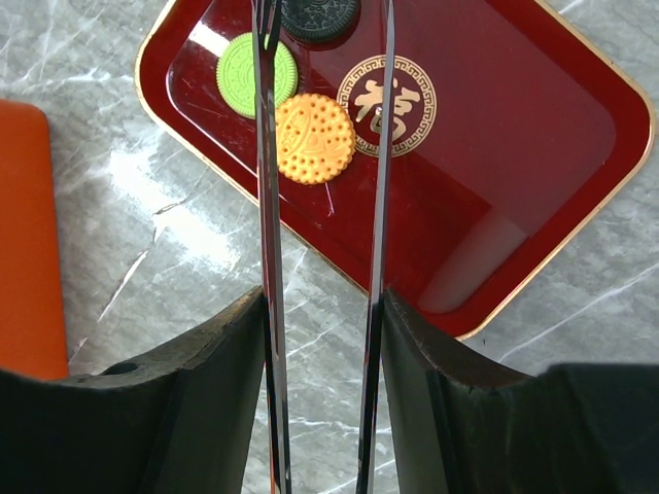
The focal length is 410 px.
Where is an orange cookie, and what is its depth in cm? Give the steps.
Location: (314, 126)
Edge pixels: (314, 93), (317, 183)
Apparent span = sqrt((317 - 314)^2 + (183 - 93)^2) = 90 px
Actual span ≈ 4.7 cm
Distance from the camera = focal length * actual span / apparent span = 410 * 4.7 / 90 = 21.4 cm
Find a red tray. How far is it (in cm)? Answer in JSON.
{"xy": [525, 129], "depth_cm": 21.9}
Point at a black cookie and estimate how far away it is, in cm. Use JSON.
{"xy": [314, 21], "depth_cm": 20.8}
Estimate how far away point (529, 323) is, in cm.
24.0
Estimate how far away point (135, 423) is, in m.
0.05
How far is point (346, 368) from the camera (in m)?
0.26
